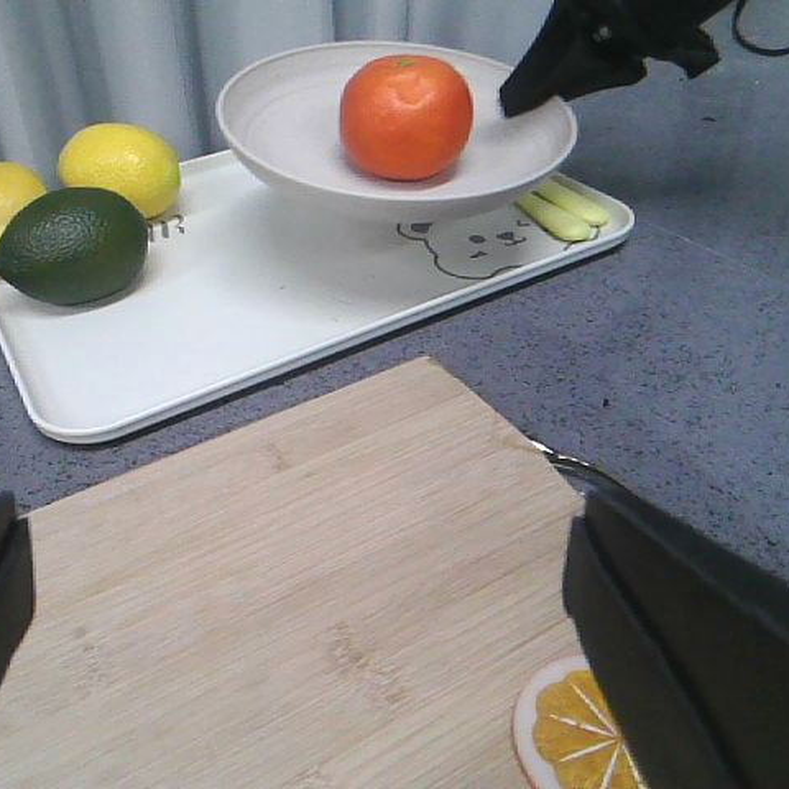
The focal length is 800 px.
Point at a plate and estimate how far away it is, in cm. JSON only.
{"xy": [280, 106], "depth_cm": 49.4}
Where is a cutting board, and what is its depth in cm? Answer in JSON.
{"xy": [308, 600], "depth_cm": 28.7}
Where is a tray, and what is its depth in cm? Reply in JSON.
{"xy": [260, 283], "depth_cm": 48.2}
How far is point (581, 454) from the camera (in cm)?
35.6
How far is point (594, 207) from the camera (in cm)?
51.2
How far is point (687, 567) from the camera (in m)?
0.077
